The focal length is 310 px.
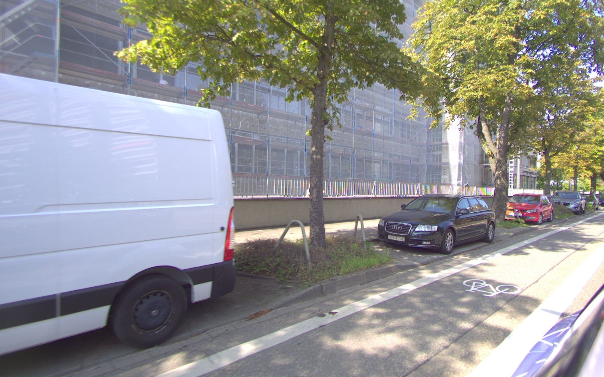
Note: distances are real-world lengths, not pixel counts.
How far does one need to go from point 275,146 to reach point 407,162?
50.9 ft

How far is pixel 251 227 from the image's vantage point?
9641mm

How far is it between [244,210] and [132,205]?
658cm

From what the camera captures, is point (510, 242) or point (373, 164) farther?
point (373, 164)

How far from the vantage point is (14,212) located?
2.37m

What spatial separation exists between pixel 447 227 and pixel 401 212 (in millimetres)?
1183

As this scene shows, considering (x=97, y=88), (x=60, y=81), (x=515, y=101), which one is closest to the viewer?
(x=60, y=81)

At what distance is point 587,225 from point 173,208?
18.0 metres

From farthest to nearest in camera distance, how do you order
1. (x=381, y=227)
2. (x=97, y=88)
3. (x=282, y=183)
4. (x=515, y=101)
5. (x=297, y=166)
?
(x=297, y=166), (x=515, y=101), (x=282, y=183), (x=381, y=227), (x=97, y=88)

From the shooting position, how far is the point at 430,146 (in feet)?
105

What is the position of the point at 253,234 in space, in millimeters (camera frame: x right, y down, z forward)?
(-1248, 1327, 8714)

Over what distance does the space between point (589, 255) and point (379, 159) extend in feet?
65.2

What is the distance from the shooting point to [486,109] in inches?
522

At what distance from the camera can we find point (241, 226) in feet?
30.9

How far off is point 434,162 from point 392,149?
15.7 feet

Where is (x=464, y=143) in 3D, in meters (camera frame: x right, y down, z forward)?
(16.29, -3.89, 30.52)

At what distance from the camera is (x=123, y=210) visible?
2863 millimetres

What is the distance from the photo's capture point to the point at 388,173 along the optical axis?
90.6 feet

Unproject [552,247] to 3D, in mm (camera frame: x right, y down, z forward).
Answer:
(6813, 1605, 8342)

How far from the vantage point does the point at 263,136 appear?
18.9 metres

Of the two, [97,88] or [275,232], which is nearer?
[97,88]

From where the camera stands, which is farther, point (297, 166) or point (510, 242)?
point (297, 166)

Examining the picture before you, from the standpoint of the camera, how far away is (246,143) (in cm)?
1802
